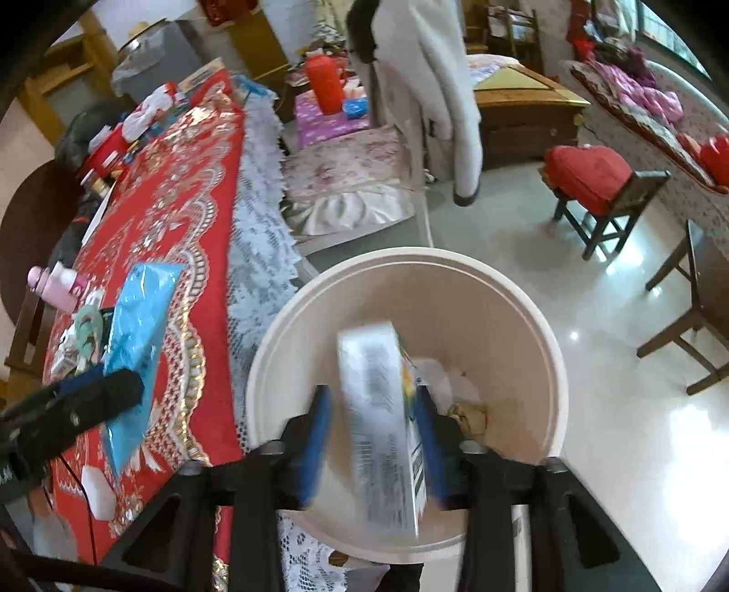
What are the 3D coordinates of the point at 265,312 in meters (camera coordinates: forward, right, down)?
(0.334, -0.125, -0.014)

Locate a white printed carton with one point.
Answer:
(377,432)

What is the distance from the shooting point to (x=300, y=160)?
77.7 centimetres

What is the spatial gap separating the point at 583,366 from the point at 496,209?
76.2cm

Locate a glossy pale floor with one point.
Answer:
(614, 432)

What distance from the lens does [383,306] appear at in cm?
31.0

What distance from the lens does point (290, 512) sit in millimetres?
178

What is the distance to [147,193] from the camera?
46.2 centimetres

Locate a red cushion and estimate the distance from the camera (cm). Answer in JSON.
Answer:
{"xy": [587, 178], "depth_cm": 64.3}

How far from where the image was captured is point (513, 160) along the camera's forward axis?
114.9cm

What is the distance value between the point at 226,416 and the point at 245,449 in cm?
3.2

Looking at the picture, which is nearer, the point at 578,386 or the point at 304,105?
the point at 578,386

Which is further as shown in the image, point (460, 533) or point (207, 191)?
point (207, 191)

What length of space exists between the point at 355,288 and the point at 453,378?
9.01 inches

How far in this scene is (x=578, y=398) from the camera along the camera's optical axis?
72.9 cm

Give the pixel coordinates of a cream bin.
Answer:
(523,291)

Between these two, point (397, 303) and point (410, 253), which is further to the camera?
point (397, 303)

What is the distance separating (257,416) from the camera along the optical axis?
222 millimetres

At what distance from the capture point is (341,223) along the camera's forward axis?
2.224 ft

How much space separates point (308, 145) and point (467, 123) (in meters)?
0.71

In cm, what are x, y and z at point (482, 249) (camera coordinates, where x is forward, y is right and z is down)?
(102.9, 46.2, -29.5)
